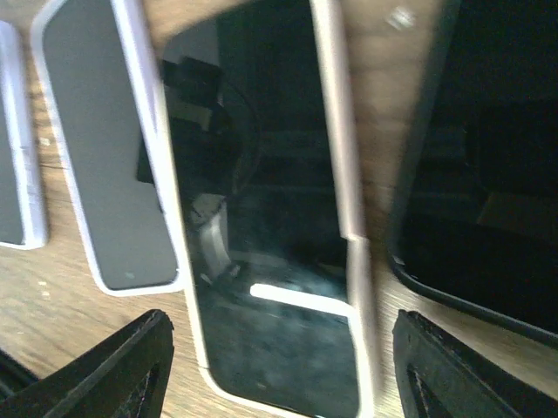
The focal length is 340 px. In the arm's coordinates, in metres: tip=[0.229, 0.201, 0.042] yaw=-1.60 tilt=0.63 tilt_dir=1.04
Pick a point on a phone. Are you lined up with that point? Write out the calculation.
Phone: at (22, 205)
Spot straight below the gripper: (318, 303)
Offset right in the image ≈ -0.219 m
Offset up in the image ≈ 0.018 m
Image right, in the arm's axes = (cos(yaw), sin(yaw)) = (cos(-1.60), sin(-1.60)) = (-0.029, -1.000)
Image up, in the arm's axes = (-sin(yaw), cos(yaw)) = (1.000, -0.029)
Move = offset right × image right + offset up × image up = -0.219 × (-0.029, -1.000) + 0.018 × (1.000, -0.029) = (0.024, 0.218) m
New position = tip + move = (0.229, 0.201) + (0.024, 0.218) = (0.253, 0.419) m
Length of the move = √(0.024² + 0.218²) = 0.219 m
Lined up (within 0.02 m)? 0.219 ≥ 0.02, so no
